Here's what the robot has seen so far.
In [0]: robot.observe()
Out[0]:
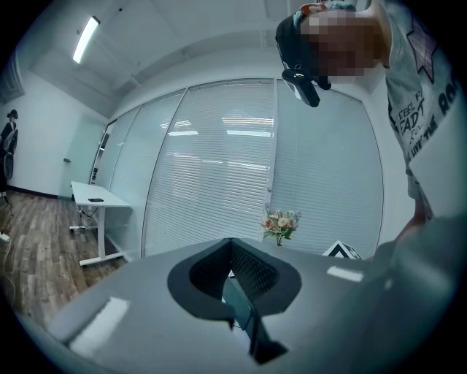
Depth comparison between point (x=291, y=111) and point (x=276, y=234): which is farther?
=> point (x=291, y=111)
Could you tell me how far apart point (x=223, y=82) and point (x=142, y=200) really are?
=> roughly 163.6 centimeters
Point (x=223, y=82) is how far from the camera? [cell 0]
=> roughly 103.9 centimeters
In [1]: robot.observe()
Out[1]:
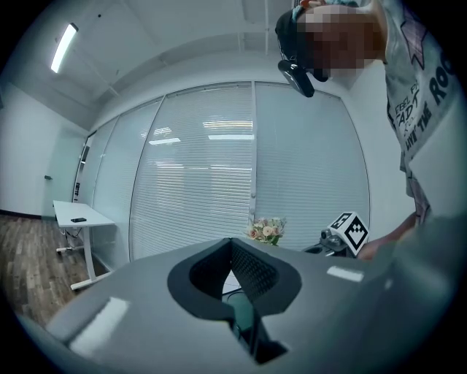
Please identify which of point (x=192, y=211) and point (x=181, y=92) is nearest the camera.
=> point (x=192, y=211)
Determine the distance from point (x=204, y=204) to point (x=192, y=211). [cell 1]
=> roughly 10.1 centimeters
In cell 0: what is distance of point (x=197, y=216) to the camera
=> roughly 81.1 centimeters
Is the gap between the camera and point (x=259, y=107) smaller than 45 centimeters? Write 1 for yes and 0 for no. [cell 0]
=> 0
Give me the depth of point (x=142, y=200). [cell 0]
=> roughly 97.7 centimeters
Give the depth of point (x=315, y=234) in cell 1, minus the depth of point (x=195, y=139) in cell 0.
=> -32.3 centimeters
